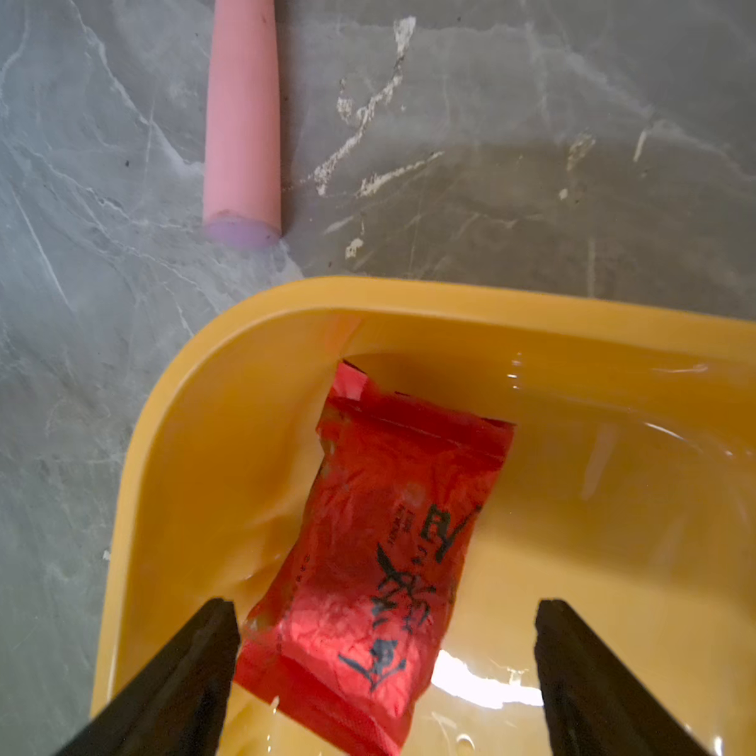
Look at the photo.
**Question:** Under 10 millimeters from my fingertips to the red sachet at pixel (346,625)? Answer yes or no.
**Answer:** No.

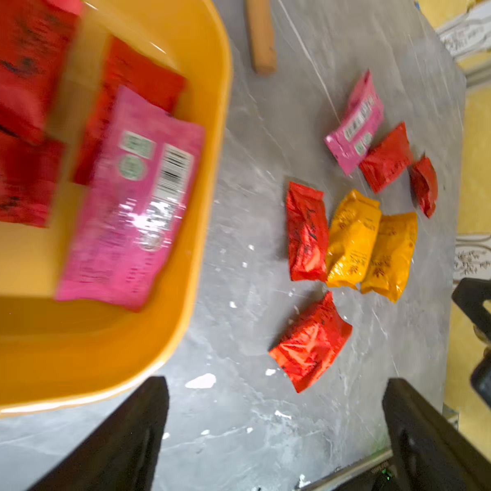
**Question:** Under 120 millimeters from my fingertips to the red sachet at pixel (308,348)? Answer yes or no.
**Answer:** No.

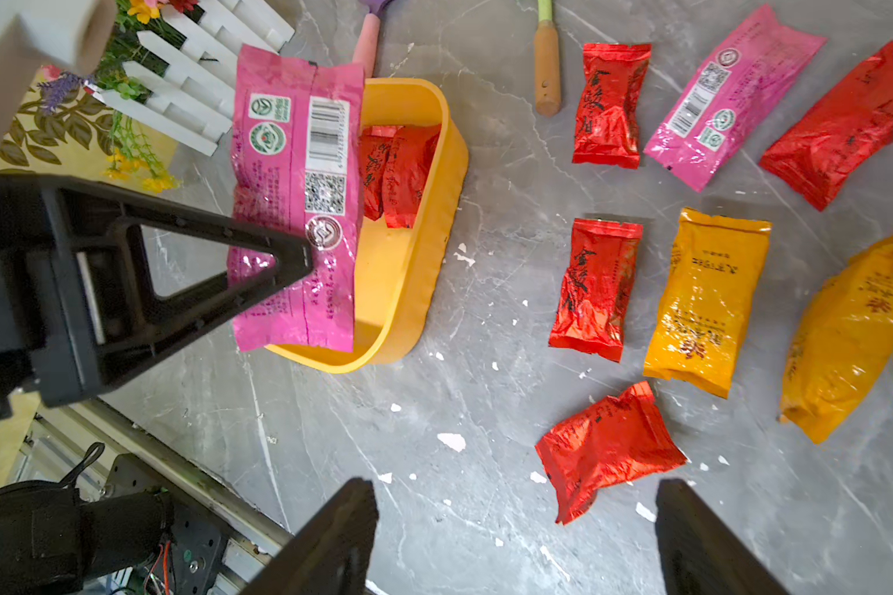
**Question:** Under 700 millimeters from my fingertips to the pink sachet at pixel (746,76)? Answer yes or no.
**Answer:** Yes.

